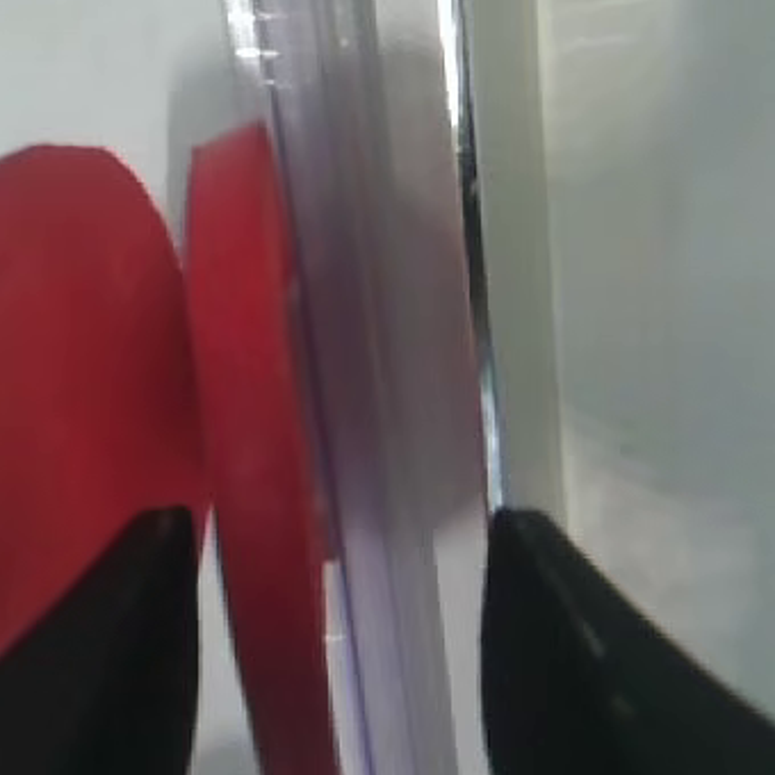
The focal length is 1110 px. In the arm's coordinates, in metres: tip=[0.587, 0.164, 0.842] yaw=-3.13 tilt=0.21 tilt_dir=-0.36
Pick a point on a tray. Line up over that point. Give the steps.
Tray: pixel (370, 395)
Going straight down, the gripper lands at: (340, 553)
Error right in the picture ≈ -0.005 m (measured parallel to the ground, though from here the point appears right of the landing spot)
Error up in the picture ≈ -0.005 m (measured parallel to the ground, though from here the point appears above the landing spot)
Picture right, in the arm's axes = (cos(yaw), sin(yaw)) = (cos(-3.13), sin(-3.13)) = (-1.000, -0.012)
Picture up, in the arm's axes = (-sin(yaw), cos(yaw)) = (0.012, -1.000)
Move = error right × picture right + error up × picture up = -0.005 × (-1.000, -0.012) + (-0.005) × (0.012, -1.000) = (0.005, 0.005) m
Target = tip + move = (0.587, 0.164) + (0.005, 0.005) = (0.592, 0.169) m
Length of the move = √(0.005² + 0.005²) = 0.007 m
Lined up already (within 0.02 m)? 0.007 < 0.02, so yes
